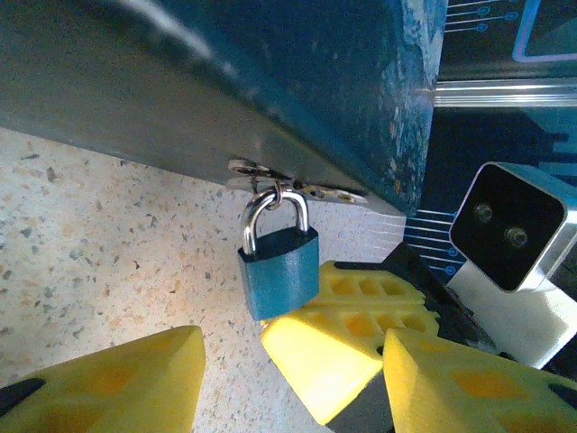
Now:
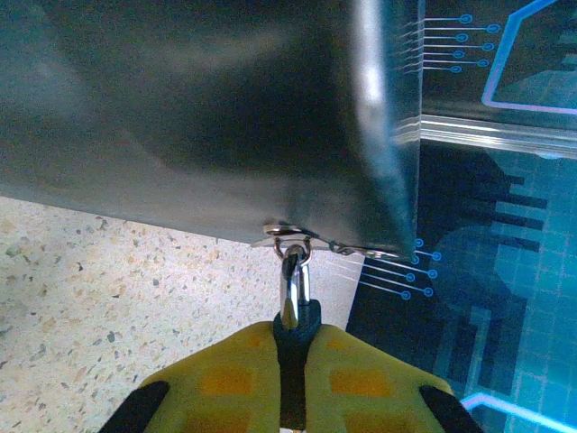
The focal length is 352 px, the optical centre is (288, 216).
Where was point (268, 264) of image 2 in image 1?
hidden
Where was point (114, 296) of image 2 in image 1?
[170, 291]
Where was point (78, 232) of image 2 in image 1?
[131, 230]
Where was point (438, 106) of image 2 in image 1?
[465, 71]
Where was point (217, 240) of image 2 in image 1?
hidden
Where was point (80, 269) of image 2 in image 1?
[137, 267]
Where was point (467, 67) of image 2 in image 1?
[493, 23]
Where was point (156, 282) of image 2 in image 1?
[208, 275]
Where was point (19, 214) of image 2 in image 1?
[76, 217]
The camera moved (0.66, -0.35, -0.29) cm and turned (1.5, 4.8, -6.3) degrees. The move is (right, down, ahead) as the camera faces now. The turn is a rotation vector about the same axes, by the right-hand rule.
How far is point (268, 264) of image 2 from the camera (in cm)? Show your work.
Same point in image 1: hidden, so can't triangulate
Depth by eye ≈ 25.3 cm
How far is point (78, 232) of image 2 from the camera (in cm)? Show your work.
Same point in image 1: (131, 230)
Lens distortion: small
Without the rotation = (131, 230) rotated by (-1.5, -4.8, 6.3) degrees = (93, 220)
Disparity in x = 93 - 78 = 15 px
Pixels from centre = 93 - 288 = -195 px
Depth = (focal length * move right - pixels from centre * move ahead) / disparity = (352 * 0.66 - (-195) * (-0.29)) / 15 = (232.32 - 56.55) / 15 = 175.77 / 15 = 11.7 cm
